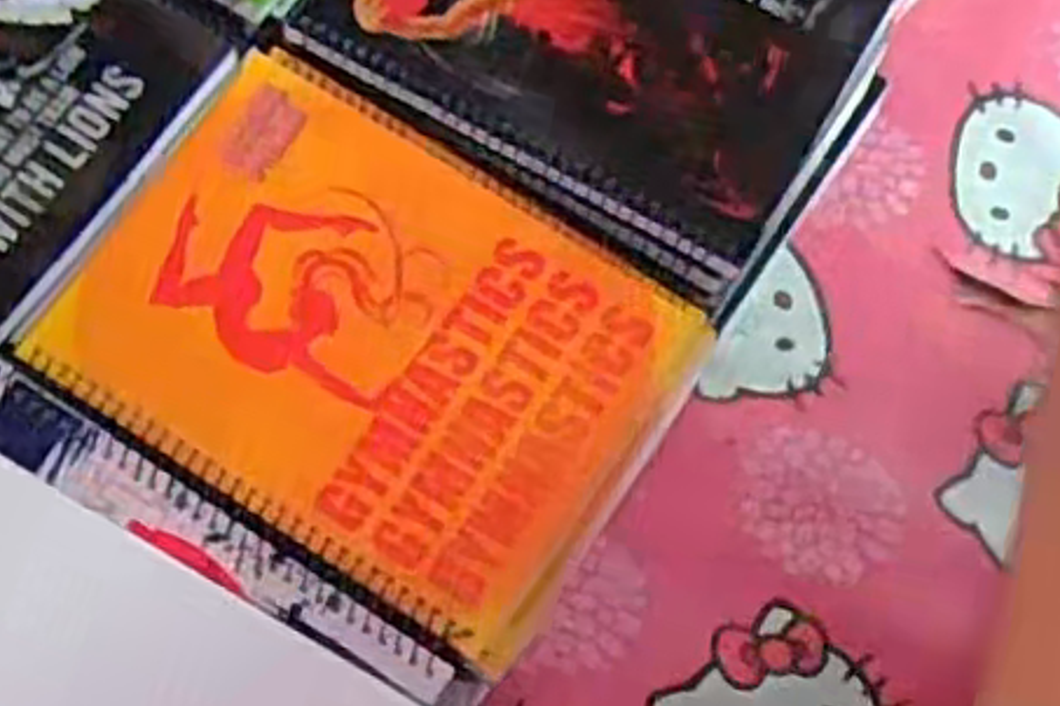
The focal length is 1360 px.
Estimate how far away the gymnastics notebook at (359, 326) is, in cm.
49.4
